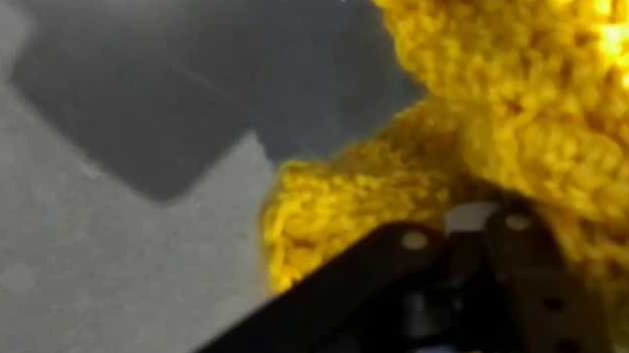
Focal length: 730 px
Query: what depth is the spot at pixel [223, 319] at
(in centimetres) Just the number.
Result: 35.4
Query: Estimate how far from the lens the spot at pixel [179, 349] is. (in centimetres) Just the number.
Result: 36.0
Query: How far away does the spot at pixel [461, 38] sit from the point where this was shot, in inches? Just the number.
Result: 5.3
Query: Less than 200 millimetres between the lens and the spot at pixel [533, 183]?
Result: yes
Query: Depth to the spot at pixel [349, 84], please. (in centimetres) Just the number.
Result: 31.1
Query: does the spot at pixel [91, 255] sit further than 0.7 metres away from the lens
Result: no
